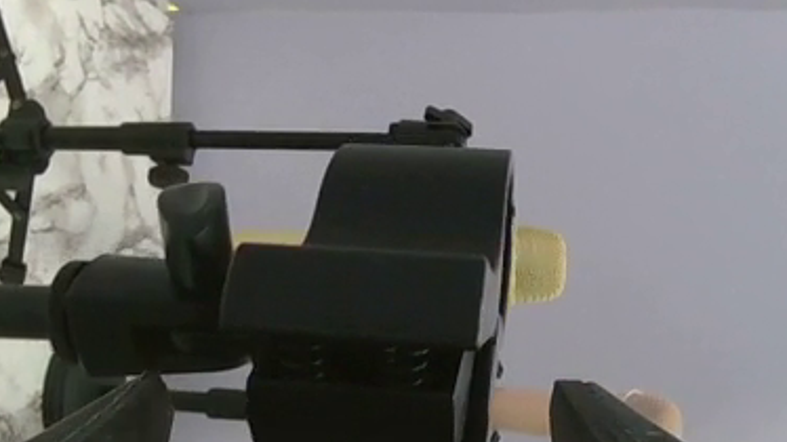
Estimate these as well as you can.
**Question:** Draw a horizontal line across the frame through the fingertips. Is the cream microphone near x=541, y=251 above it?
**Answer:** Yes

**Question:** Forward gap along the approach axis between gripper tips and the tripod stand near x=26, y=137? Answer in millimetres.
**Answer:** 275 millimetres

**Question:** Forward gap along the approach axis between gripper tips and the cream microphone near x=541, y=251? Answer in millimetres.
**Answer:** 241 millimetres

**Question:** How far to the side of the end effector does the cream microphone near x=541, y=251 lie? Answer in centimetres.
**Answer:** 8.8 centimetres right

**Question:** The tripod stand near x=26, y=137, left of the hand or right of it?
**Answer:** Left

